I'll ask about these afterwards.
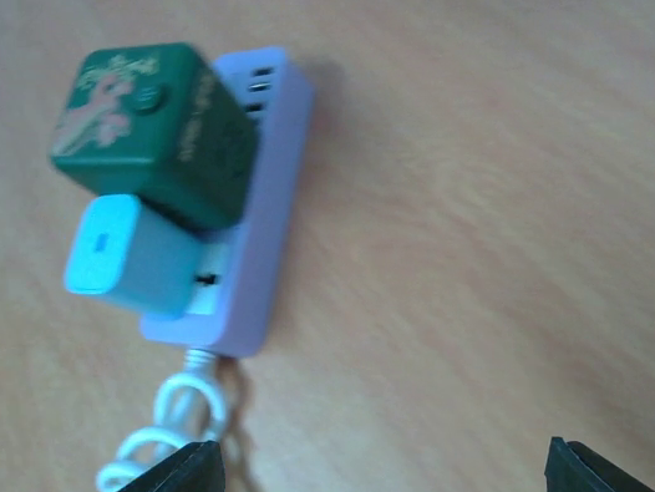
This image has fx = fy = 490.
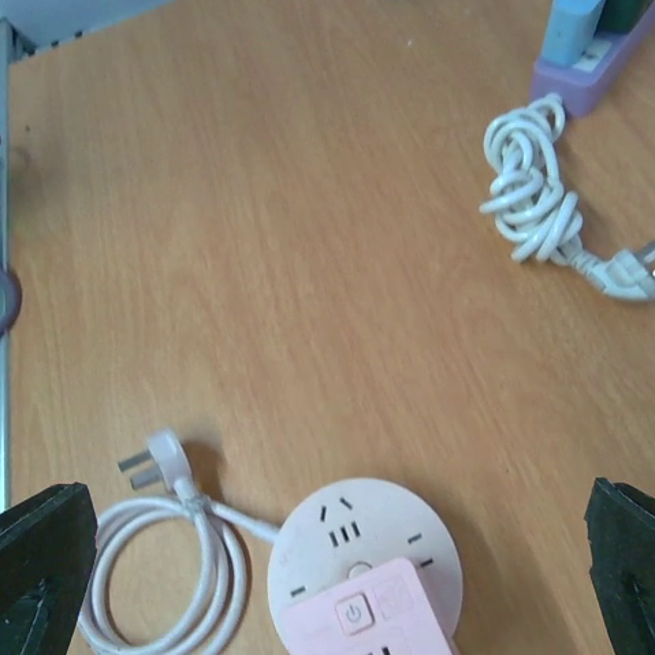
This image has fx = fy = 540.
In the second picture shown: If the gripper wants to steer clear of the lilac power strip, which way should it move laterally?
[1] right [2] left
2

